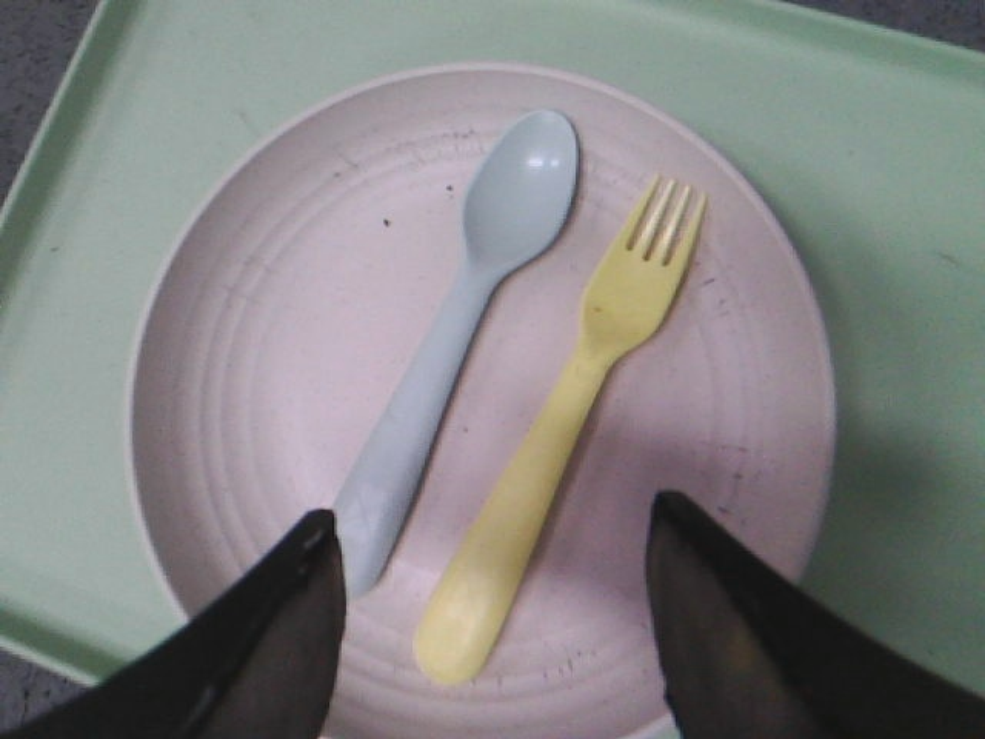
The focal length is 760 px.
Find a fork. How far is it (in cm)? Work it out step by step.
Location: (553, 462)
Opposite edges: (430, 676), (687, 185)
Size in pixels = √((687 − 430)² + (676 − 185)²) = 554 px
Real size ≈ 15.8 cm
Distance = focal length × real size ÷ size in pixels = 760 × 15.8 ÷ 554 = 21.7 cm
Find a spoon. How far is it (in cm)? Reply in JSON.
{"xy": [447, 353], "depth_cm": 22.6}
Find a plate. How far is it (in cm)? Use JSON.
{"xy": [247, 385], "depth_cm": 23.5}
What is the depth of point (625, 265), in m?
0.23
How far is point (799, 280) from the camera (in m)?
0.20
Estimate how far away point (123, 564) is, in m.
0.24
